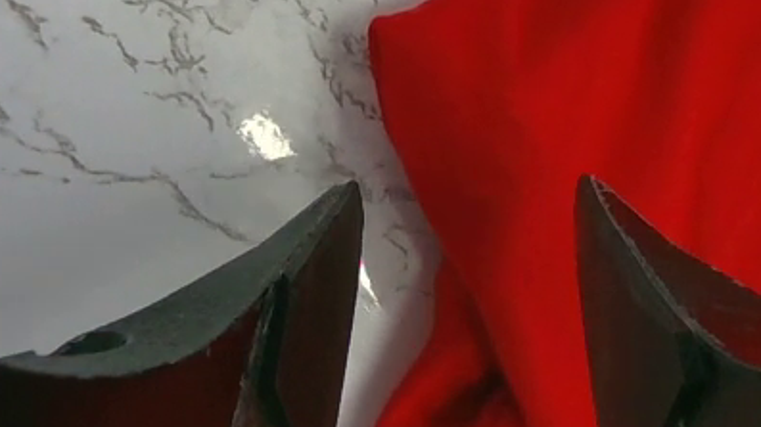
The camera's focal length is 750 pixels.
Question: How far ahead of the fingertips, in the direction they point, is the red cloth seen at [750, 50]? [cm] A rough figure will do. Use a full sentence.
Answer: Along the gripper's pointing direction, the red cloth seen at [750, 50] lies ahead of the fingertips by 6 centimetres.

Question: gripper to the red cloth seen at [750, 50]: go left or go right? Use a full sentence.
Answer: Horizontally, the red cloth seen at [750, 50] is offset from the gripper to the right.

